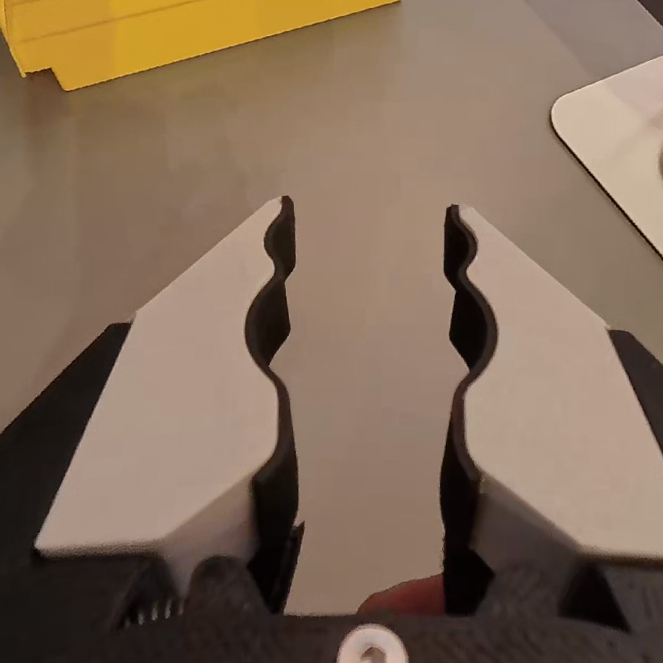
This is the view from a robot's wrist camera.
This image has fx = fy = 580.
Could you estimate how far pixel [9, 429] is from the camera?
8.0cm.

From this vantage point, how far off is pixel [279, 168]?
37.3cm.

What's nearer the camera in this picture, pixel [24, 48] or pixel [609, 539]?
Pixel [609, 539].

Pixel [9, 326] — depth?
32.2cm.

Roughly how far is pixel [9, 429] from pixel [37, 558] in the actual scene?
2.1cm.

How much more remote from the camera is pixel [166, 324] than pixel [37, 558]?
2.9cm.

